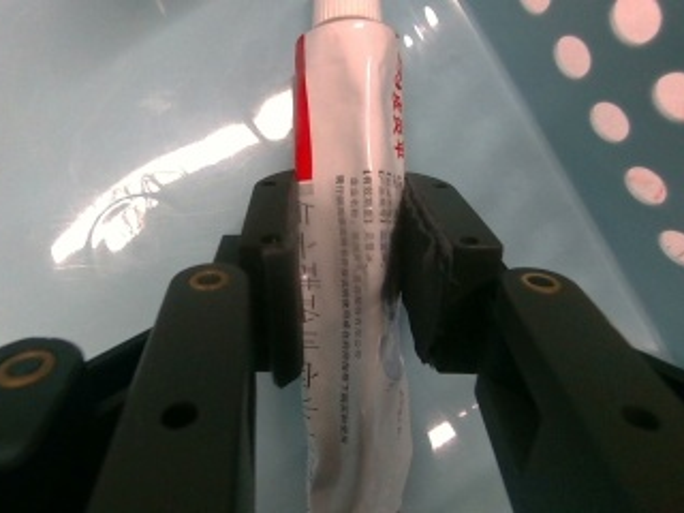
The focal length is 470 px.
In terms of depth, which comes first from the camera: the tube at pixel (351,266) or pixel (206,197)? The tube at pixel (351,266).
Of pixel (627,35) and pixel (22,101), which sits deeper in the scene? Pixel (22,101).
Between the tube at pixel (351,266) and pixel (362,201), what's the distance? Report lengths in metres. 0.012 m.
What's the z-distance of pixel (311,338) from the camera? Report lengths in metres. 0.092 m.
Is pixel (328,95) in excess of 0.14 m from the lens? Nope.
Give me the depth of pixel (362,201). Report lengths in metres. 0.084 m.
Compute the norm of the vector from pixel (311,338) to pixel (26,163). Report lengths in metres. 0.076 m.
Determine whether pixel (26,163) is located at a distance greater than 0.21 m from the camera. Nope.
